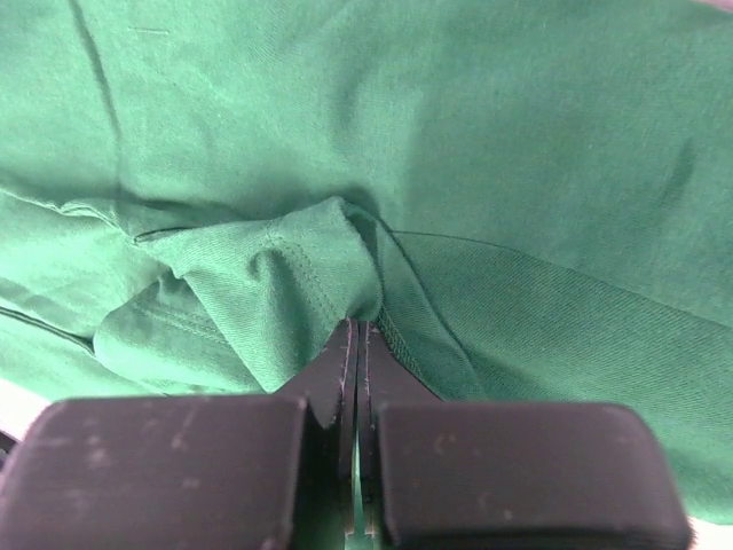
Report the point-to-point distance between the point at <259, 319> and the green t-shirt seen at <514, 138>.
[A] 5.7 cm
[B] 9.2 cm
B

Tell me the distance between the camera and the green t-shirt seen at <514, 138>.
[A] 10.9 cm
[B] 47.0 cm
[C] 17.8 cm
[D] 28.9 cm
A

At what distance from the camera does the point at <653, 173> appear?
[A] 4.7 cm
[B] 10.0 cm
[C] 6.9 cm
B

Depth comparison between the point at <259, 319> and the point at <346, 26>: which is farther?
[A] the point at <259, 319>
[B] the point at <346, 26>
A

